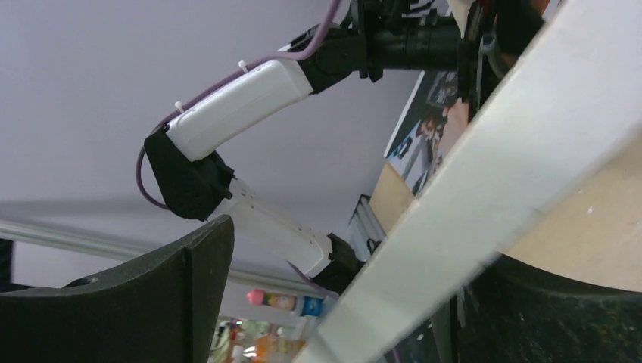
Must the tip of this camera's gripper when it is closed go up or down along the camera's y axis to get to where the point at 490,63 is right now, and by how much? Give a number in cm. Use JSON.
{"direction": "up", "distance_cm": 12.1}

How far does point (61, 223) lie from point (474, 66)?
2.976ft

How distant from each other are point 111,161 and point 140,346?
31.01 inches

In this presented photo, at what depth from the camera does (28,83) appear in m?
0.638

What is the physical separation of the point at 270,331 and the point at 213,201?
642mm

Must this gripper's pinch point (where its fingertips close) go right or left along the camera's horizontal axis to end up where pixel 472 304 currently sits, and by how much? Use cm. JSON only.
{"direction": "right", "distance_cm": 4.2}

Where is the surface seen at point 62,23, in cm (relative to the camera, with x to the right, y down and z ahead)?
(-49.6, -30.8, 60.9)

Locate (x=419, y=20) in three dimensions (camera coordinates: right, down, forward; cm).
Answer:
(9.6, -17.2, 33.8)

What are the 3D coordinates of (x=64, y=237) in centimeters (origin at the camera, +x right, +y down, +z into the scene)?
(-60.8, 11.7, 75.2)

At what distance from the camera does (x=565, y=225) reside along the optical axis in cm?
31.2

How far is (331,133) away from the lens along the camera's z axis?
77.2 cm

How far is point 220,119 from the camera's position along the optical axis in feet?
1.265

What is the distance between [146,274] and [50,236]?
89.1 cm

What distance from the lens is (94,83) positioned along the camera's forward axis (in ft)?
2.156

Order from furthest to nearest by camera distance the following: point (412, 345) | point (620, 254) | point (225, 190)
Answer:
point (412, 345) → point (225, 190) → point (620, 254)

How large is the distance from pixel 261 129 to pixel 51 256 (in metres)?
0.599

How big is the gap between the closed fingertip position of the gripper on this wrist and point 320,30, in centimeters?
25.2

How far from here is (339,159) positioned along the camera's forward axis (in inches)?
31.60

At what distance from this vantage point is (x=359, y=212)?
83.5 cm

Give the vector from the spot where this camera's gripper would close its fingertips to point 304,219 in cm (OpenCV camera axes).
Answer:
(-5.7, 7.0, 71.3)

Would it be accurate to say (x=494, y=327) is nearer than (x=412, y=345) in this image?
Yes

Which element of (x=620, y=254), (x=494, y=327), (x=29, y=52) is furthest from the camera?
(x=29, y=52)

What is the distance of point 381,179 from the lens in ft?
2.504

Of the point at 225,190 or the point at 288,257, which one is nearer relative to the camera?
the point at 225,190

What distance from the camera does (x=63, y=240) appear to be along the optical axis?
74.8 cm

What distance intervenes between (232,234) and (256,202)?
0.340 meters
